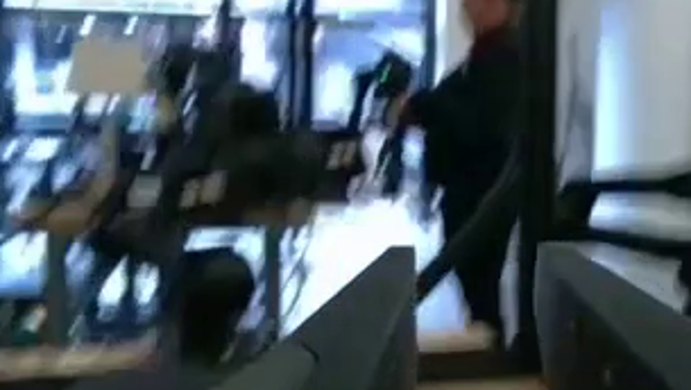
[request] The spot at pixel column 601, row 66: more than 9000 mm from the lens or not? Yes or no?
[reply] no
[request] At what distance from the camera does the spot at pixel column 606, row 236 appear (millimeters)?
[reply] 1001 mm
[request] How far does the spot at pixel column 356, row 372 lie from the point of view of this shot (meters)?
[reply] 0.069 m
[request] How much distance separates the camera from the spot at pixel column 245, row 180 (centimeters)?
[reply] 61.0 cm
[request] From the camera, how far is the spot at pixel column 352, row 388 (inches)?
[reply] 2.6 in
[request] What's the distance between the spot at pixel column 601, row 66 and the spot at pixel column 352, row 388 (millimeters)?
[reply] 4038 mm
